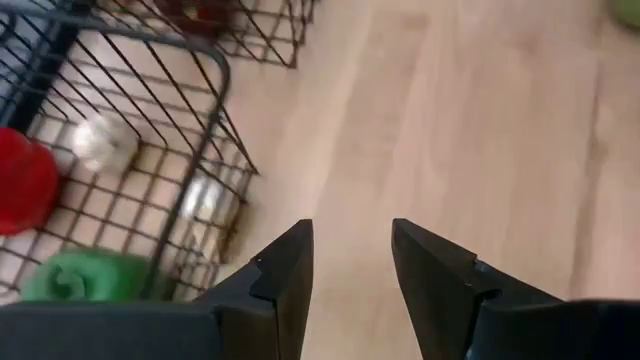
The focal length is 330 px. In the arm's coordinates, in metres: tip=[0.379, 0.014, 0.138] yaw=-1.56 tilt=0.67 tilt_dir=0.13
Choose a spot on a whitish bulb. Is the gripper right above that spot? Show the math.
Whitish bulb: at (105, 138)
Where the gripper would land: (355, 267)
Error right in the picture ≈ -0.196 m
Error up in the picture ≈ 0.099 m
Picture right, in the arm's axes = (cos(yaw), sin(yaw)) = (cos(-1.56), sin(-1.56)) = (0.011, -1.000)
Picture up, in the arm's axes = (-sin(yaw), cos(yaw)) = (1.000, 0.011)
Move = error right × picture right + error up × picture up = -0.196 × (0.011, -1.000) + 0.099 × (1.000, 0.011) = (0.097, 0.197) m
New position = tip + move = (0.379, 0.014) + (0.097, 0.197) = (0.476, 0.211) m
Distance to move = √(0.097² + 0.197²) = 0.220 m
Lined up (within 0.02 m)? 0.220 ≥ 0.02, so no
